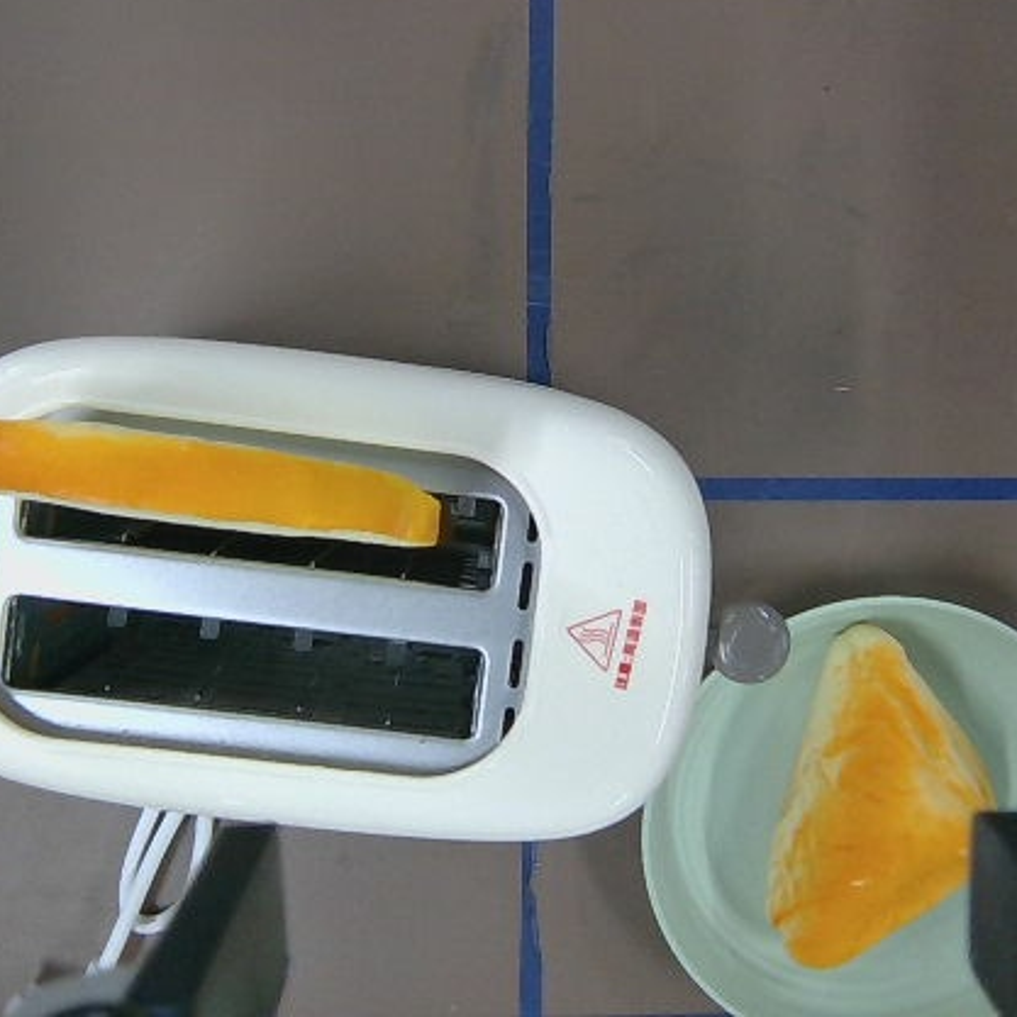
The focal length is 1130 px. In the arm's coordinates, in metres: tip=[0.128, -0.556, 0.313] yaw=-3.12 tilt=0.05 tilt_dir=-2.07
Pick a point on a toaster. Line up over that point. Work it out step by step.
Toaster: pixel (488, 681)
Spot straight below the gripper: (566, 621)
Gap right in the picture ≈ -0.021 m
Gap up in the picture ≈ -0.017 m
Picture right, in the arm's axes = (cos(yaw), sin(yaw)) = (cos(-3.12), sin(-3.12)) = (-1.000, -0.022)
Picture up, in the arm's axes = (-sin(yaw), cos(yaw)) = (0.022, -1.000)
Move = gap right × picture right + gap up × picture up = -0.021 × (-1.000, -0.022) + (-0.017) × (0.022, -1.000) = (0.021, 0.017) m
Target = tip + move = (0.128, -0.556) + (0.021, 0.017) = (0.149, -0.539) m
Length of the move = √(0.021² + 0.017²) = 0.027 m
Already lined up (within 0.02 m)? 0.027 ≥ 0.02, so no
